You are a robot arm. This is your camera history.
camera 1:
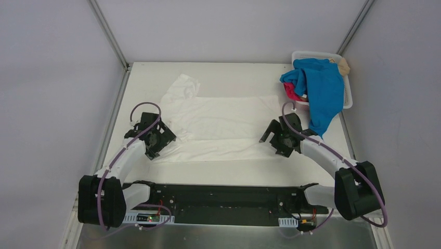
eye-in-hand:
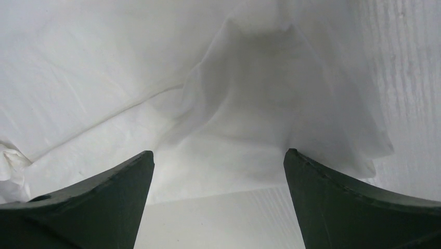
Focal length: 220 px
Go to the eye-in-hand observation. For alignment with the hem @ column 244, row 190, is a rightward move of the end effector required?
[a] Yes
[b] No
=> [a]
